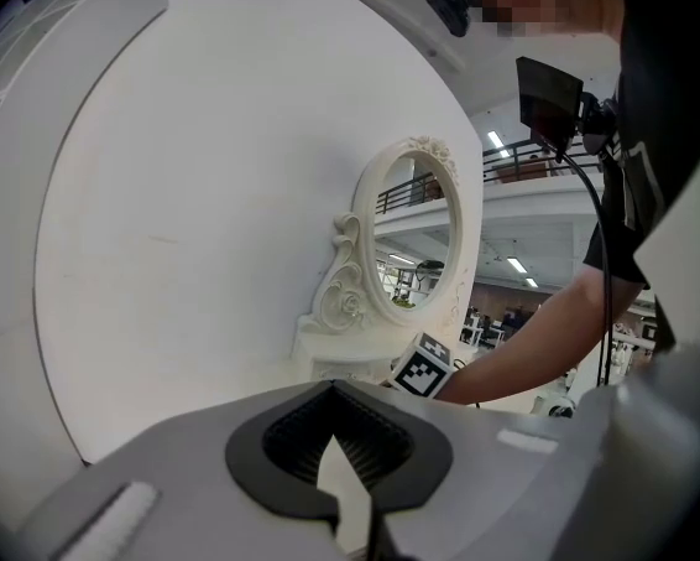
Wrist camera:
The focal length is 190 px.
Q1. Is the spot at pixel (220, 253) out past 30cm from the camera? True or false?
A1. true

Q2. Where along the depth axis is the spot at pixel (421, 375), counting from the camera? Measure in cm. A rough figure will do. Number only.
A2. 23

Q3. what's the real distance the spot at pixel (421, 375) to the spot at pixel (455, 410)
Measure in cm. A rough figure will do. Number only.
A3. 18

Q4. Range to the spot at pixel (337, 269)? Measure in cm. A rough figure will do. Number only.
A4. 48

Q5. Need the camera-distance difference: the spot at pixel (233, 273) minus the spot at pixel (455, 410). Measure in cm. A rough figure will do. Number only.
A5. 32

